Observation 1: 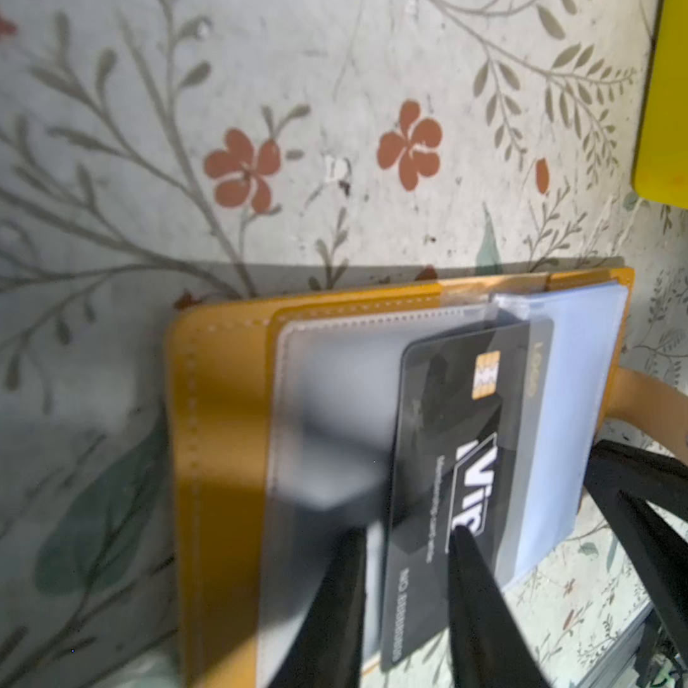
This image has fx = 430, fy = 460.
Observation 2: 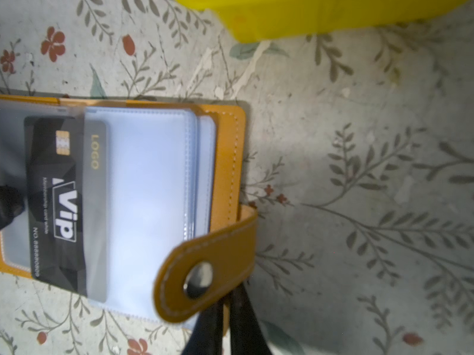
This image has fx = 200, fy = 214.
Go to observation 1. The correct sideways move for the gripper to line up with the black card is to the right.
